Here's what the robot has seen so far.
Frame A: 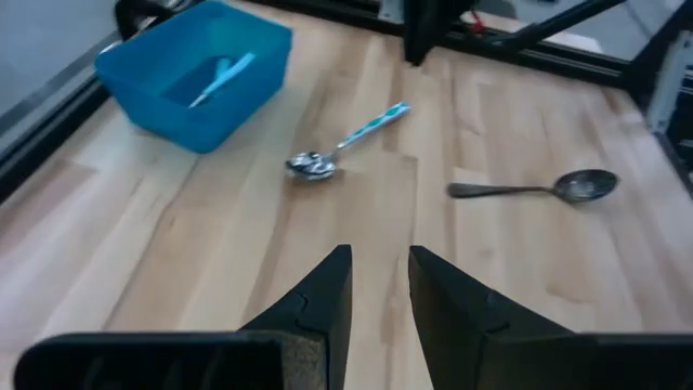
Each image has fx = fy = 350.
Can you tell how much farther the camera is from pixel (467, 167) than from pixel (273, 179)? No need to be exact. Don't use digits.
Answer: six centimetres
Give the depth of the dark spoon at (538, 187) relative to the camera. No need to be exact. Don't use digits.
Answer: forty-one centimetres
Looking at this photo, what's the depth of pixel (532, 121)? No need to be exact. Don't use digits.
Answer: fifty centimetres
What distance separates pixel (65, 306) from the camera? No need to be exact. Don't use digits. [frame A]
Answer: twenty-six centimetres
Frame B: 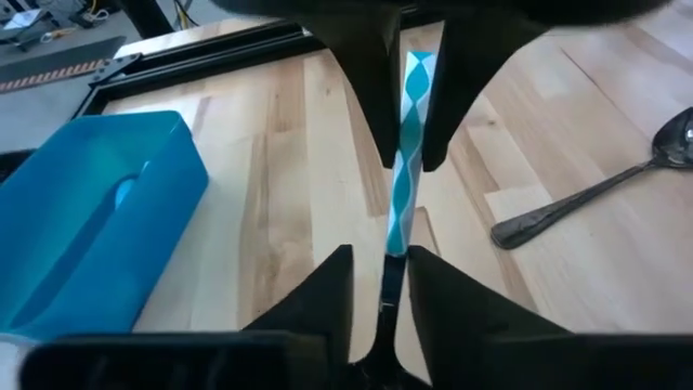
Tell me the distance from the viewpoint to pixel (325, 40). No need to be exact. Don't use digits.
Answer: ten centimetres
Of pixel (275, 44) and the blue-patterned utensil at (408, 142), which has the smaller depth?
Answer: the blue-patterned utensil at (408, 142)
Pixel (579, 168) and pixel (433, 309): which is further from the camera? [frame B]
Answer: pixel (579, 168)
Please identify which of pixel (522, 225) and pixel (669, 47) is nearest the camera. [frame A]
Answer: pixel (522, 225)
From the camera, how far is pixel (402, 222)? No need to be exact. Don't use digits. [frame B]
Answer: eleven centimetres
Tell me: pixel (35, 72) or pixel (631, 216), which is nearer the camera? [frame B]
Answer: pixel (631, 216)
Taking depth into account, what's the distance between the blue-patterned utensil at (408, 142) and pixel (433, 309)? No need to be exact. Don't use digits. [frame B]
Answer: six centimetres
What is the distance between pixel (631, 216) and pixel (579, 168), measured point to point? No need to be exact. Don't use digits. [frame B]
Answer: five centimetres
